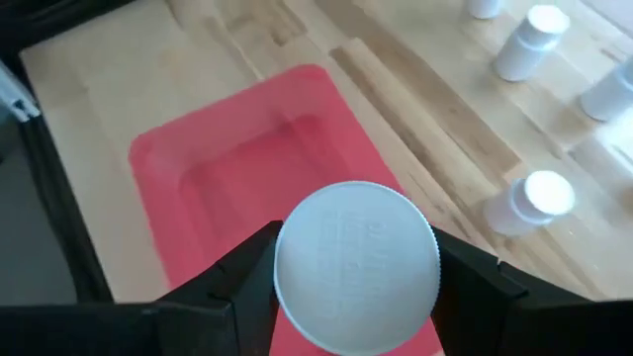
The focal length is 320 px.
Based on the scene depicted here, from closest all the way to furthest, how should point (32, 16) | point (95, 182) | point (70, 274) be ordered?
point (70, 274) < point (95, 182) < point (32, 16)

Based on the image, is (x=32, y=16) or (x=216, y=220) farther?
(x=32, y=16)

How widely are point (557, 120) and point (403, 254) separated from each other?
35.7cm

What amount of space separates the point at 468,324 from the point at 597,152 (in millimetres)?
363

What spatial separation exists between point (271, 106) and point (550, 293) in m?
0.316

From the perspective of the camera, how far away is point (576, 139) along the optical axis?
13.14 inches

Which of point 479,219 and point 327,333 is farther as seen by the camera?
point 479,219

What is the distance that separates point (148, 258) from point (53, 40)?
1.071 ft

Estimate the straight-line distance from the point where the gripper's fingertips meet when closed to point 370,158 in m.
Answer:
0.230

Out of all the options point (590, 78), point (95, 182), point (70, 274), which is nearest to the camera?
point (70, 274)

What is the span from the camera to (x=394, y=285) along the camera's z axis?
0.082m

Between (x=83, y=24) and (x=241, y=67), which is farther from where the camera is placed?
(x=83, y=24)

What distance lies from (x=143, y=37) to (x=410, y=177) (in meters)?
0.371

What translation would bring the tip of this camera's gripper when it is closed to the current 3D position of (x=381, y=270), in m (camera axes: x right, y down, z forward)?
(0.005, 0.005, -0.026)

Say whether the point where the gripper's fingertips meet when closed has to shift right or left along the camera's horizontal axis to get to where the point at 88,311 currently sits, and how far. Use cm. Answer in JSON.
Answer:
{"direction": "left", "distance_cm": 3.6}

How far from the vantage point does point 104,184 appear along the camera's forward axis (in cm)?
33.1

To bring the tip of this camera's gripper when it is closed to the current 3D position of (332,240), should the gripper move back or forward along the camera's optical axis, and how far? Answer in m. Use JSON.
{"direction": "back", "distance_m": 0.022}

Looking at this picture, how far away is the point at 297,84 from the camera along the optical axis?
1.191ft

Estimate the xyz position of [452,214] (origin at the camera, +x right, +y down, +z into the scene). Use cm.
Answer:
(12.6, 3.4, 30.9)

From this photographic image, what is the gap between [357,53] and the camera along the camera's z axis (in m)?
0.383

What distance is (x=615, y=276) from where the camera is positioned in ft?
0.930

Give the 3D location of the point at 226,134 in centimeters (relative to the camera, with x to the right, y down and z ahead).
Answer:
(-9.7, -4.5, 32.8)

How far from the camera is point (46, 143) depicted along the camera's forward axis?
35.1 cm

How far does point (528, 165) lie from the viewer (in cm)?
32.5

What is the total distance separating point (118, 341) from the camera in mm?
36

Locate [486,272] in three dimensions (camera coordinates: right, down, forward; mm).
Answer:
(36, 20, 69)

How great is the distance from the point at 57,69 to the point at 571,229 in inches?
23.34
